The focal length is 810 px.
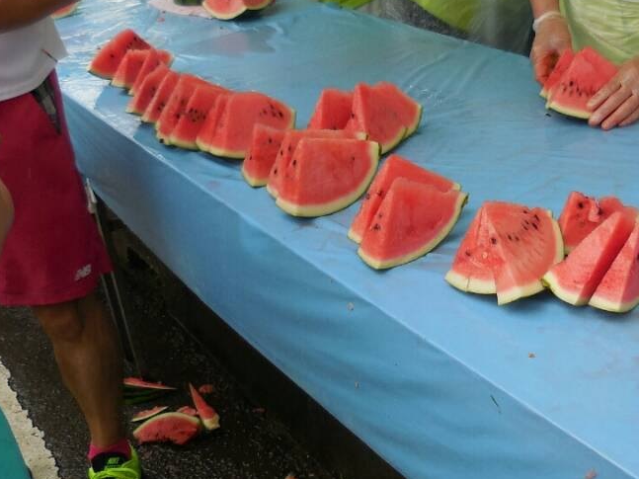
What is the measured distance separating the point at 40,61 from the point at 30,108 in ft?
0.42

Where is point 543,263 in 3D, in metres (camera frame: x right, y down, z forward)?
(0.44, 0.05, 1.57)

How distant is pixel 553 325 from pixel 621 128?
82 centimetres

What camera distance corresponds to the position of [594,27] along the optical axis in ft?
8.02

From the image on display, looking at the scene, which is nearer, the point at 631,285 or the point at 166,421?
the point at 631,285

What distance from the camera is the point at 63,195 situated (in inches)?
94.8

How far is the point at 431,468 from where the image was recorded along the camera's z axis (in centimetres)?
166

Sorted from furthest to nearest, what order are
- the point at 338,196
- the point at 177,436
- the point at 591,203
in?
the point at 177,436 > the point at 338,196 > the point at 591,203

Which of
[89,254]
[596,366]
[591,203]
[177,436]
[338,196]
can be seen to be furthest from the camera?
[177,436]

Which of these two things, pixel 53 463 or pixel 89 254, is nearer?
pixel 89 254

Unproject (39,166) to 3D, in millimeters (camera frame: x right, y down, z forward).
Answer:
(-759, -205, 2321)

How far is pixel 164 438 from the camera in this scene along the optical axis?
125 inches

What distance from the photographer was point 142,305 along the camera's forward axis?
4.00 metres

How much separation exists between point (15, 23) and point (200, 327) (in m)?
1.88

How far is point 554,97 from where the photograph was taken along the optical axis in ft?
7.02

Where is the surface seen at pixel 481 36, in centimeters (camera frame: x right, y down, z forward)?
(71, -90, 347)

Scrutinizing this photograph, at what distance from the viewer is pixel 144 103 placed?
2.62 meters

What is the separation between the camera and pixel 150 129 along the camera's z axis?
8.40 ft

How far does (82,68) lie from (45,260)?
3.10 feet

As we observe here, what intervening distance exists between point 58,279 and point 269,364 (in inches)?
37.6

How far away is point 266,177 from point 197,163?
0.27 meters

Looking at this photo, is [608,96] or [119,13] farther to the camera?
[119,13]

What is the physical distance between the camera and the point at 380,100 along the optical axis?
7.16ft
